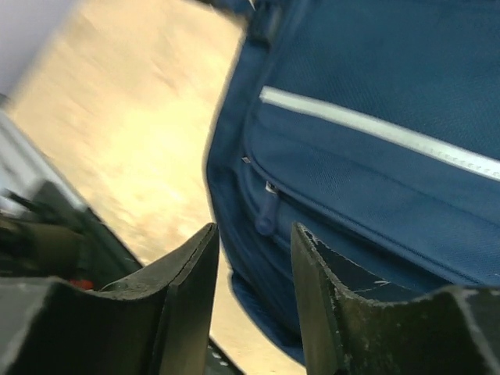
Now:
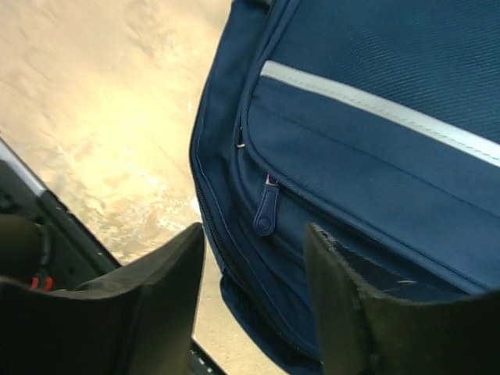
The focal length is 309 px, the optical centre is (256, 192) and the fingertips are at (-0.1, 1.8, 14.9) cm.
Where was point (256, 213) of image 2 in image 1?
[258, 215]
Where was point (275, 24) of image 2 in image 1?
[273, 55]
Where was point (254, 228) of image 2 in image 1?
[257, 228]
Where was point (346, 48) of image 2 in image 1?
[332, 75]
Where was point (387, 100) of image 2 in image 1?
[366, 115]
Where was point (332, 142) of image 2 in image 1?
[320, 152]
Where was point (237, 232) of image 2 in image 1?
[243, 231]
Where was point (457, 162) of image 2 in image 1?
[426, 164]
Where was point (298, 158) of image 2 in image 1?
[291, 166]
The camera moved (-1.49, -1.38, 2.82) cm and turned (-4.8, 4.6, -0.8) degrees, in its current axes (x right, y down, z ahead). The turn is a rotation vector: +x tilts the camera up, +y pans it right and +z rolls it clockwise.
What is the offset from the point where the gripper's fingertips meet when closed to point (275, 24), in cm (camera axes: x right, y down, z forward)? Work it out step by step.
Same point in image 1: (273, 55)
Lens distortion: small
With the camera's turn undone = (273, 55) rotated by (4.8, -4.6, 0.8) degrees = (251, 23)
Parallax in x = 251 - 275 = -24 px
Pixels from centre = 251 - 256 = -5 px
Depth = (focal length × move right - pixels from centre × move ahead) / parallax = (309 × (-1.49) - (-5) × 2.82) / (-24) = (-460.41 - (-14.1)) / (-24) = -446.31 / (-24) = 18.6 cm
Right of the camera = (x - centre x) × depth / focal length = (275 - 256) × 18.6 / 309 = 1.1 cm
Down from the camera = (y - centre y) × depth / focal length = (24 - 192) × 18.6 / 309 = -10.1 cm
From the fingertips = (right, down, depth) - fingertips = (1.1, -10.1, 18.6) - (-0.1, 1.8, 14.9) = (1.2, -11.9, 3.7) cm
Would the fingertips close on that exact spot? no
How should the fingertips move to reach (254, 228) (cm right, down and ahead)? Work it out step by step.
Same point in image 1: (257, 228)
Lens distortion: small
With the camera's turn undone = (257, 228) rotated by (4.8, -4.6, 0.8) degrees = (232, 202)
Parallax in y = 202 - 228 = -26 px
Pixels from centre = 202 - 192 = 10 px
Depth = (focal length × move down - pixels from centre × move ahead) / parallax = (309 × (-1.38) - 10 × 2.82) / (-26) = (-426.42 - 28.2) / (-26) = -454.62 / (-26) = 17.5 cm
Right of the camera = (x - centre x) × depth / focal length = (254 - 256) × 17.5 / 309 = -0.1 cm
Down from the camera = (y - centre y) × depth / focal length = (228 - 192) × 17.5 / 309 = 2.0 cm
From the fingertips = (right, down, depth) - fingertips = (-0.1, 2.0, 17.5) - (-0.1, 1.8, 14.9) = (0.0, 0.2, 2.6) cm
Would the fingertips close on that exact spot? no
